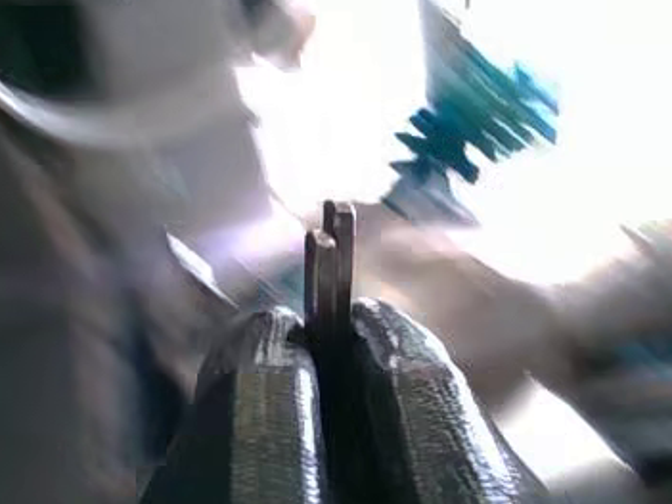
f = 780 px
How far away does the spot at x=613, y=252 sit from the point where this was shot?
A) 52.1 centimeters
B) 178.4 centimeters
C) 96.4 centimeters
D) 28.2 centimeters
A

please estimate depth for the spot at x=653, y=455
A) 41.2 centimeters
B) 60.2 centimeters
A

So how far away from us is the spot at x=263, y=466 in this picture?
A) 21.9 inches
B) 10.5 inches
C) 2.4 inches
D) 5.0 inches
C

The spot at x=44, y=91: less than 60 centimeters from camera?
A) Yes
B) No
A

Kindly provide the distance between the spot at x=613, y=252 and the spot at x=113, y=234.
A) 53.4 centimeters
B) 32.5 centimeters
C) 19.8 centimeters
B

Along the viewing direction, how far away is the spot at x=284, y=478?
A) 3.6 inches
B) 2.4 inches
B

